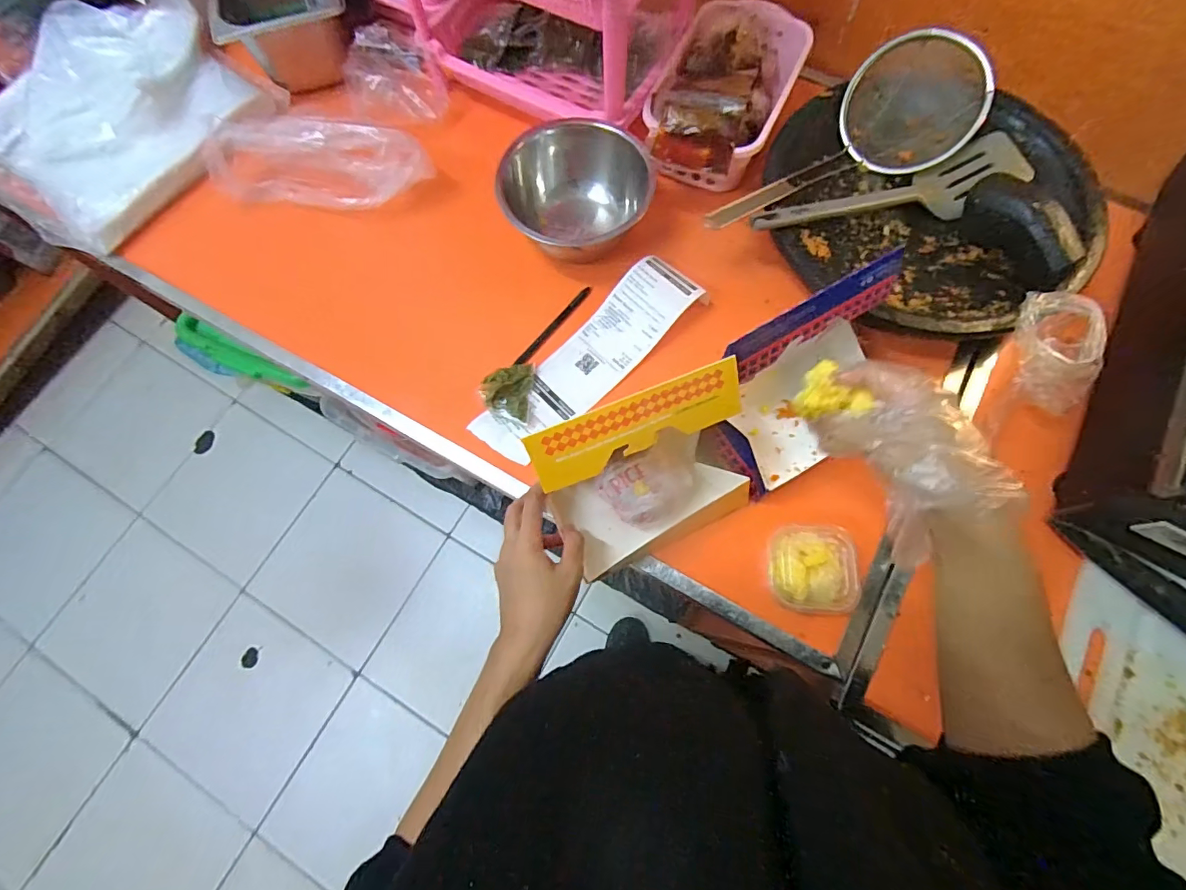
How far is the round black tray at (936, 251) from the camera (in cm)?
53.8
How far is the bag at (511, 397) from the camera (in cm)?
53.9
